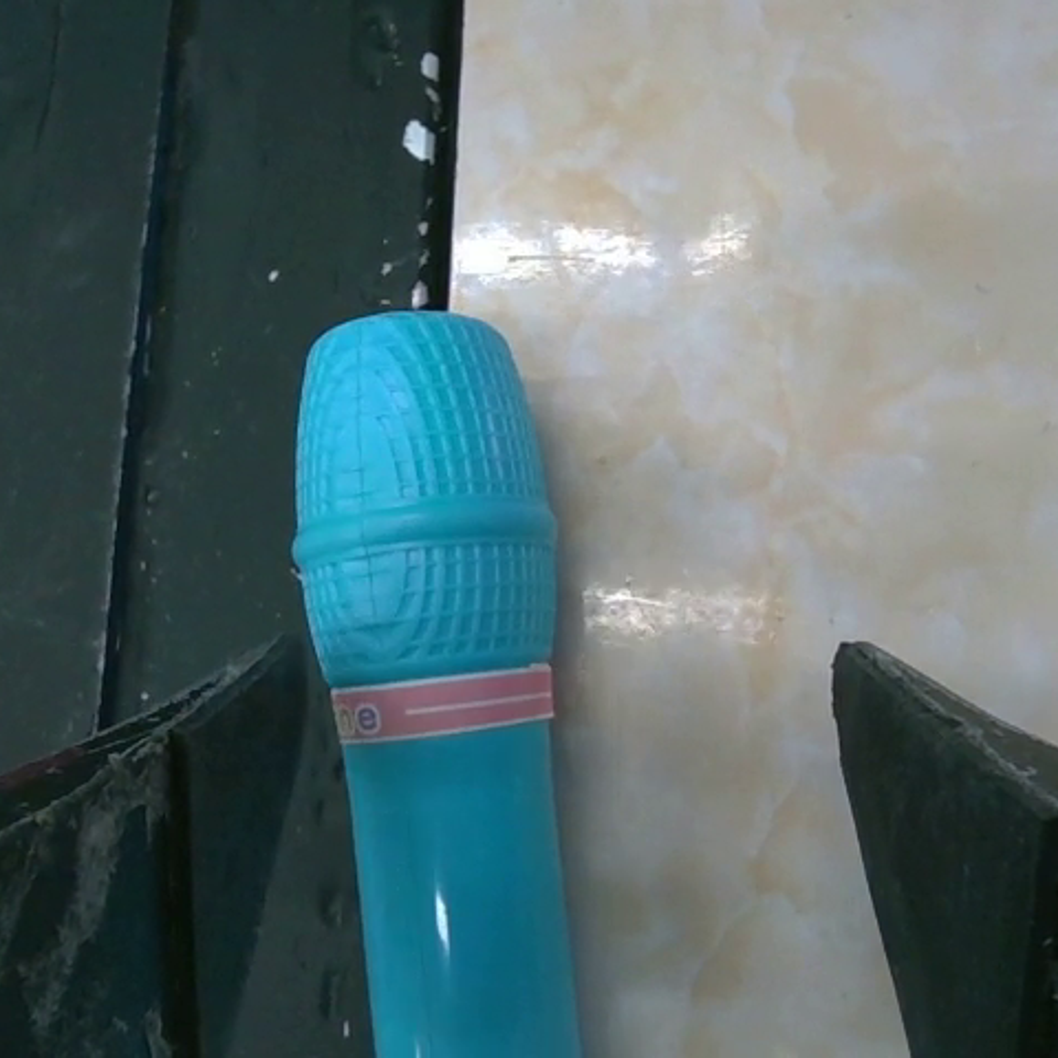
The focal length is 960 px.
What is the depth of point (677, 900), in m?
0.177
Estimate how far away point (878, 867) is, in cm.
12.8
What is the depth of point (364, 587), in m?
0.150
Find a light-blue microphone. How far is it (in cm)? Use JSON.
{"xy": [419, 490], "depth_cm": 15.0}
